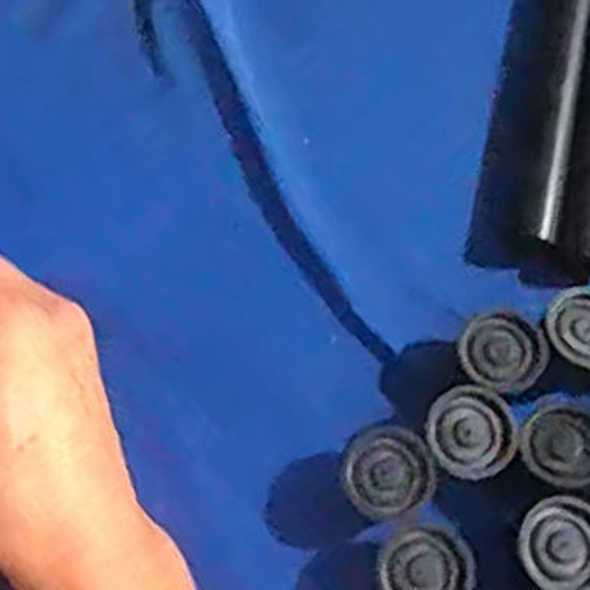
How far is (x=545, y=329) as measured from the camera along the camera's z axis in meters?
0.381

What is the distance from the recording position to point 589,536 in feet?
1.173

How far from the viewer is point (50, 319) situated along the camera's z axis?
327 millimetres

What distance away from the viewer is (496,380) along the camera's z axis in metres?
0.379

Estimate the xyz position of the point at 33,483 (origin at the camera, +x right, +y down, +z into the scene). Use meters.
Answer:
(-0.085, 0.061, 0.312)

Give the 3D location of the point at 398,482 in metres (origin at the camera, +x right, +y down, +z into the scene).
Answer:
(0.040, 0.071, 0.365)

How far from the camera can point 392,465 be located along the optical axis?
36.7 cm

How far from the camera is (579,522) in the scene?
0.360 meters

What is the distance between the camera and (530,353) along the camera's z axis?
380 mm

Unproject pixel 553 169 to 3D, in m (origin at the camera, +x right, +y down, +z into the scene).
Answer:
(0.117, -0.057, 0.417)

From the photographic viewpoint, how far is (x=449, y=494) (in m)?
0.362

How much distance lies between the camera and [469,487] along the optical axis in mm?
363
